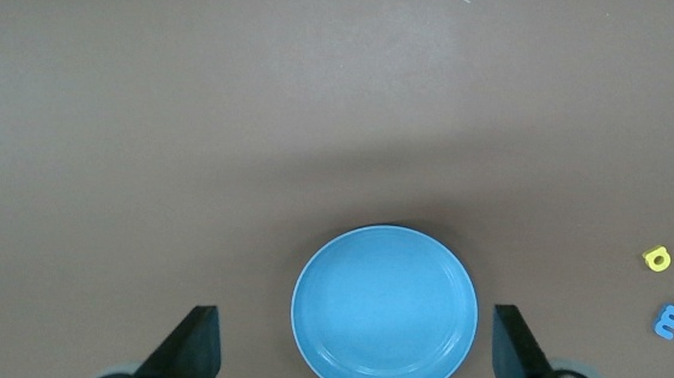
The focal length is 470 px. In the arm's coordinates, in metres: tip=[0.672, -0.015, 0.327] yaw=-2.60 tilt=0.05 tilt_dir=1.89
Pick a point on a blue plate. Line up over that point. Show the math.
Blue plate: at (384, 299)
Spot straight below the gripper: (380, 155)
Offset right in the image ≈ 0.002 m
Offset up in the image ≈ -0.160 m
Image right, in the arm's axes = (cos(yaw), sin(yaw)) = (cos(-2.60), sin(-2.60)) = (-0.857, -0.516)
Image up, in the arm's axes = (-sin(yaw), cos(yaw)) = (0.516, -0.857)
Move = offset right · image right + offset up · image up = 0.002 · (-0.857, -0.516) + (-0.160) · (0.516, -0.857) = (-0.084, 0.136) m
New position = tip + move = (0.672, -0.015) + (-0.084, 0.136) = (0.588, 0.121) m
Distance to move = √((-0.084)² + 0.136²) = 0.160 m
Lined up already (within 0.02 m)? 0.160 ≥ 0.02, so no
